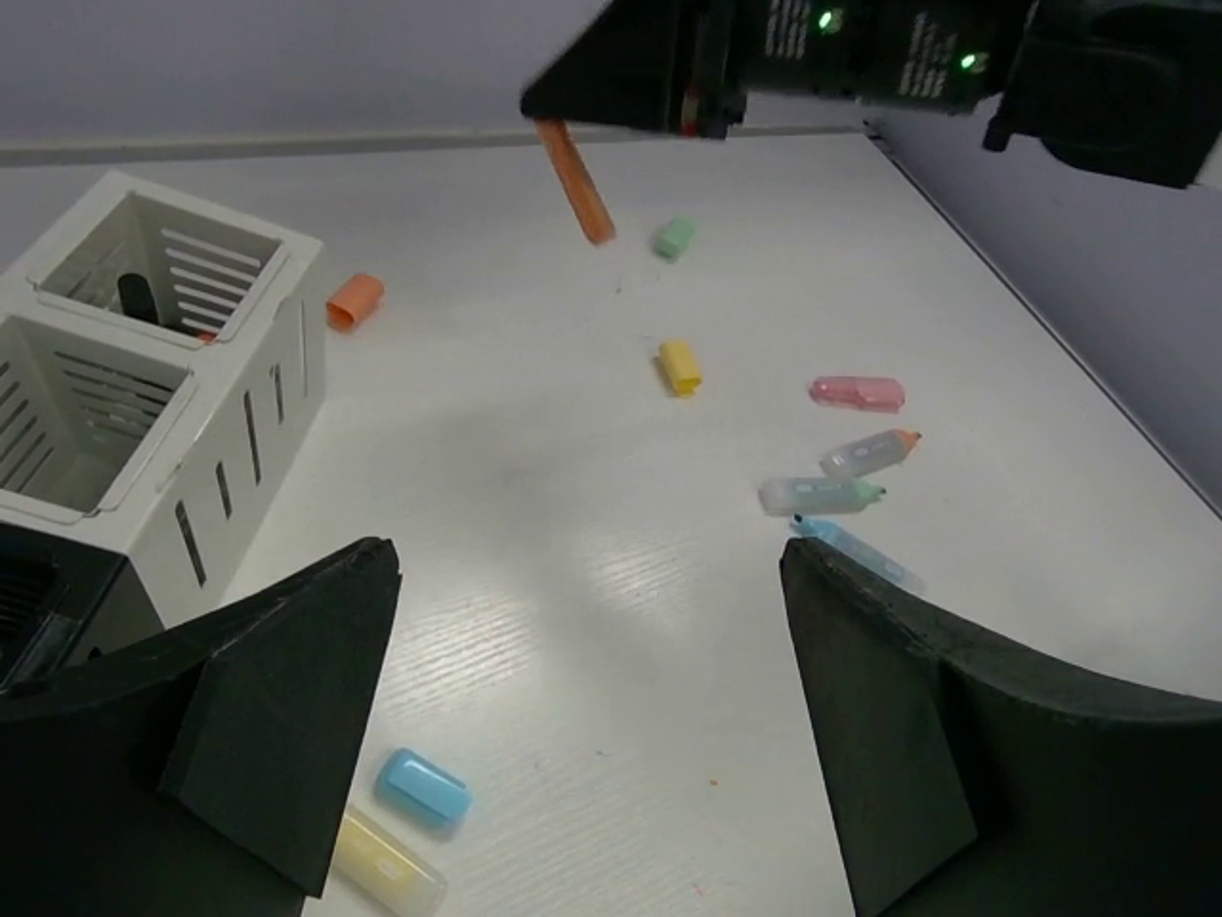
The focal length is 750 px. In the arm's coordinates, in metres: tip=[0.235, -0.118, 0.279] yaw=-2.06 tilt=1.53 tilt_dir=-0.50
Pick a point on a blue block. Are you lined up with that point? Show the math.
Blue block: pixel (422, 786)
Where the gripper would land if lowered vertically: (454, 821)
Gap right in the picture ≈ -0.018 m
Gap up in the picture ≈ 0.014 m
Picture right, in the arm's axes = (cos(yaw), sin(yaw)) = (cos(-2.06), sin(-2.06)) = (-0.470, -0.883)
Picture up, in the arm's axes = (-sin(yaw), cos(yaw)) = (0.883, -0.470)
Move = gap right * picture right + gap up * picture up = -0.018 * (-0.470, -0.883) + 0.014 * (0.883, -0.470) = (0.021, 0.009) m
Target = tip + move = (0.235, -0.118) + (0.021, 0.009) = (0.256, -0.109) m
Length of the move = sqrt(0.021^2 + 0.009^2) = 0.023 m
Lined up (within 0.02 m)? 0.023 >= 0.02, so no
